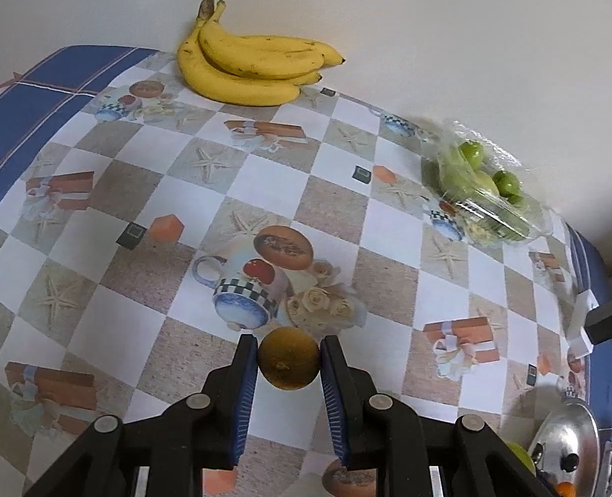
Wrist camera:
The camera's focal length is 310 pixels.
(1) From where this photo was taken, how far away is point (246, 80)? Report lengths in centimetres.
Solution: 33.5 centimetres
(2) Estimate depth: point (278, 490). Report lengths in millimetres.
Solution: 169 millimetres
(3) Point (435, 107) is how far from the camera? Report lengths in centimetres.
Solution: 40.3 centimetres
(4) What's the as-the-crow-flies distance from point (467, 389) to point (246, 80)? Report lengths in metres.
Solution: 0.419 metres
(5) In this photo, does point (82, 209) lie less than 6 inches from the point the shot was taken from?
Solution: No
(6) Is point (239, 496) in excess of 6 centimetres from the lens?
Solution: Yes
